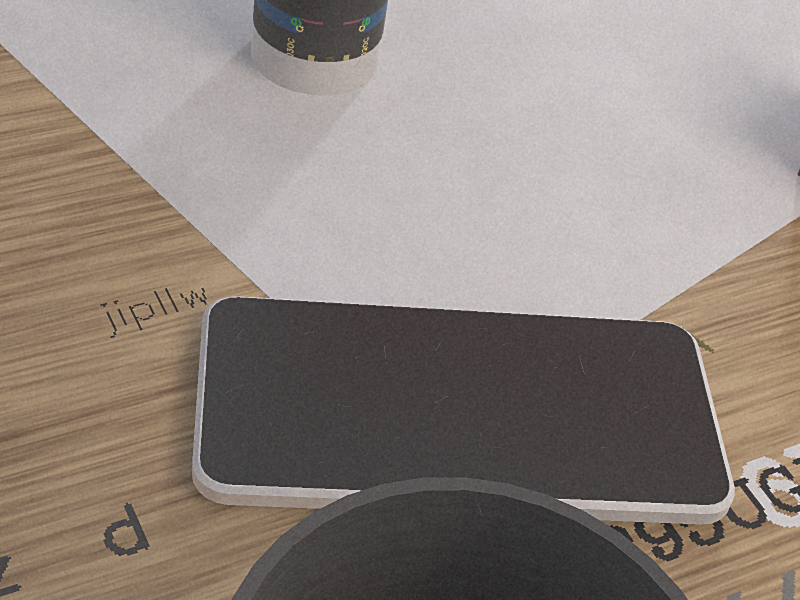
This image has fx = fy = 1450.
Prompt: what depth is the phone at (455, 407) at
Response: 42.2 centimeters.

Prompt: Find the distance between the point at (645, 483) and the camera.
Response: 41.2 centimeters.

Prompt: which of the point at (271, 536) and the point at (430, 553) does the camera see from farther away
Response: The point at (271, 536).

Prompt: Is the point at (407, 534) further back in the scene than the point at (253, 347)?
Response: No.

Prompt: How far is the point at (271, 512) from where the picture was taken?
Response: 39.8 centimeters.

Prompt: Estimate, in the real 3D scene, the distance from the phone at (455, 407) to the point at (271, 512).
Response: 6.3 centimeters.

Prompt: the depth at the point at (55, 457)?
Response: 40.1 centimeters.

